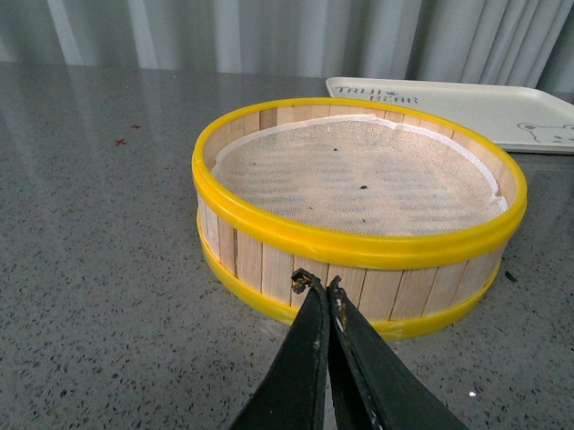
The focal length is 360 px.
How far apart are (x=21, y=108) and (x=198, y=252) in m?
0.397

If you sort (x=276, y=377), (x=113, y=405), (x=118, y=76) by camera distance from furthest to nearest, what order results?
(x=118, y=76) → (x=113, y=405) → (x=276, y=377)

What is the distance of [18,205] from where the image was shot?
11.28 inches

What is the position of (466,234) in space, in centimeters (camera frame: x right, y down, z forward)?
(8.5, 0.9, 17.2)

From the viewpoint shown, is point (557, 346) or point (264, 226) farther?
point (557, 346)

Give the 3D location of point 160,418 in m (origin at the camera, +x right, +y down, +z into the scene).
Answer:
(-0.055, 0.089, 0.156)

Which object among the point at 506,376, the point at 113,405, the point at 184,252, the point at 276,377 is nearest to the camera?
the point at 276,377

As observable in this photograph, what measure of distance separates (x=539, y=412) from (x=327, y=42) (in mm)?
633

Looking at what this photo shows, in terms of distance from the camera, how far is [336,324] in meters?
0.081

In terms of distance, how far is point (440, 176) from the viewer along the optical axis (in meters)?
0.301

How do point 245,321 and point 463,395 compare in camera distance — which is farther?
point 245,321

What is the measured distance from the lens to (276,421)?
0.056 meters

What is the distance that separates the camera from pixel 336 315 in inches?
3.29

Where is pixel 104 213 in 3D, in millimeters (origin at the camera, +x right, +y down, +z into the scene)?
(-143, -1, 283)

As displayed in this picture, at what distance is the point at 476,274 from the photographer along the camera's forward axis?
19.3 centimetres

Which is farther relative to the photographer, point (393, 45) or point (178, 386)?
point (393, 45)

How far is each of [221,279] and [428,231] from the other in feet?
0.451

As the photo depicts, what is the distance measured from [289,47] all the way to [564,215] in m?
0.538

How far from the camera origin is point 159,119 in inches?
18.13

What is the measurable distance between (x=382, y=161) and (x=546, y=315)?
16.7cm

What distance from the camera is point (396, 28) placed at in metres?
0.635

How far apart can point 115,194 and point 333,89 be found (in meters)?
0.448

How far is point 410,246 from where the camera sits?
0.539 feet
